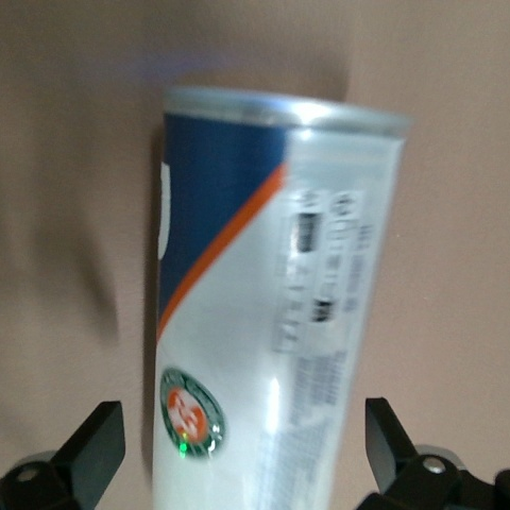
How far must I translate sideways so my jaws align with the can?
right: 1.0 centimeters
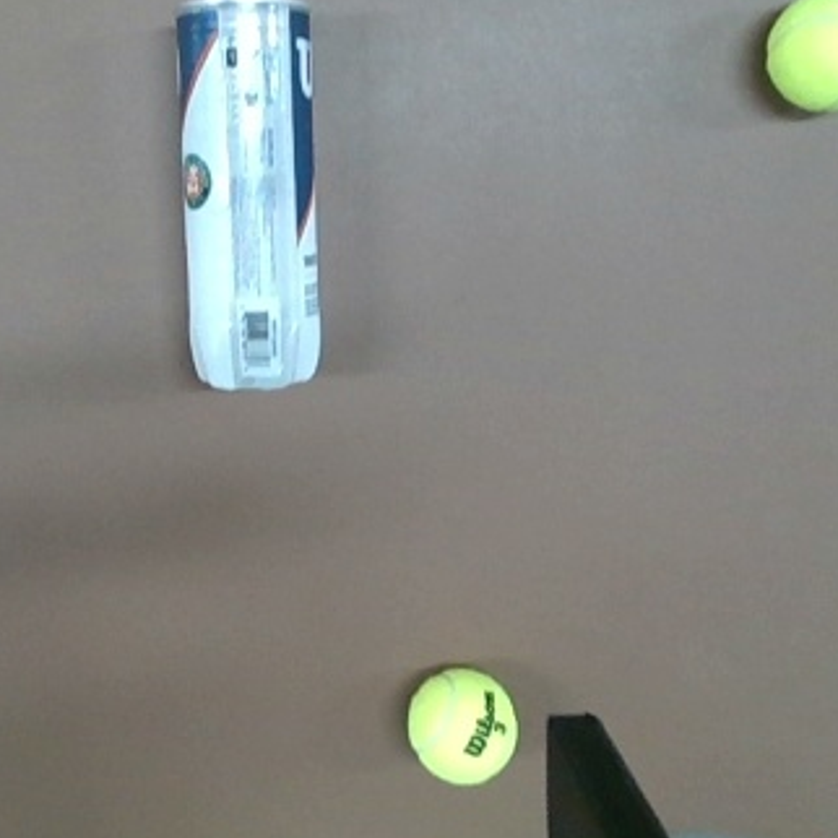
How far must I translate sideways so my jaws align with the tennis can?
left: 2.3 centimeters
